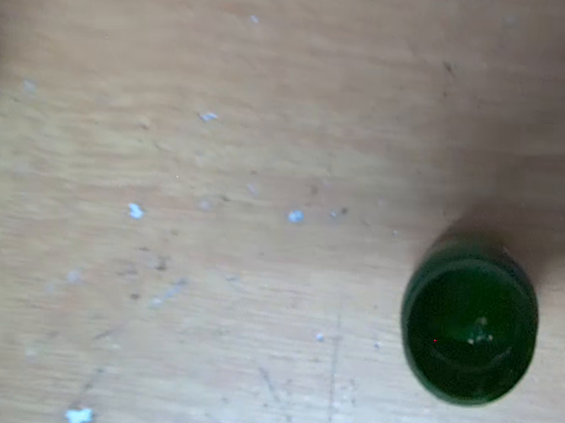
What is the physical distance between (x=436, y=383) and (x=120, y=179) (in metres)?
0.107

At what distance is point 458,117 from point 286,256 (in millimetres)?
60

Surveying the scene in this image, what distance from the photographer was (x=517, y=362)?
4.64 inches

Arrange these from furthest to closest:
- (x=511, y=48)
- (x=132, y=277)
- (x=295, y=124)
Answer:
(x=132, y=277) → (x=295, y=124) → (x=511, y=48)

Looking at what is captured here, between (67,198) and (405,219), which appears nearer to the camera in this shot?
(405,219)

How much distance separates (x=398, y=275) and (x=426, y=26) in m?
0.065

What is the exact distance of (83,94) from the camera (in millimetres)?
185

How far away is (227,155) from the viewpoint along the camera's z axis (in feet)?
0.563

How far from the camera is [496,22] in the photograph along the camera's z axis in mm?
142

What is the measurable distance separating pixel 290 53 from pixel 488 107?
2.28 inches

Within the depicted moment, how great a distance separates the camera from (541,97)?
0.458 feet

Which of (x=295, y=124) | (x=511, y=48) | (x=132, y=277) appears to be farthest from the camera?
(x=132, y=277)

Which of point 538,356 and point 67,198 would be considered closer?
point 538,356

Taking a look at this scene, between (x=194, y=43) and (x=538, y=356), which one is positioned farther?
(x=194, y=43)

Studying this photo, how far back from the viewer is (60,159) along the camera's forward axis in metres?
0.189

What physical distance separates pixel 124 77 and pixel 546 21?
121mm

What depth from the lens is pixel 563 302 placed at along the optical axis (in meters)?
0.142

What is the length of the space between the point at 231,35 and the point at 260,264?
0.201 feet

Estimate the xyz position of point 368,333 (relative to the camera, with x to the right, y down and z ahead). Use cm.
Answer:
(2.5, 3.1, 16.2)

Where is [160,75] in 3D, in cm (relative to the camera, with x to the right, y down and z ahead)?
(-3.3, -3.7, 17.7)

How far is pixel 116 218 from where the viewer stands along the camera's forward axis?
7.27 inches

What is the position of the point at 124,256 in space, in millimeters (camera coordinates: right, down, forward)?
(-42, 11, 185)

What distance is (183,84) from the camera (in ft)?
0.573
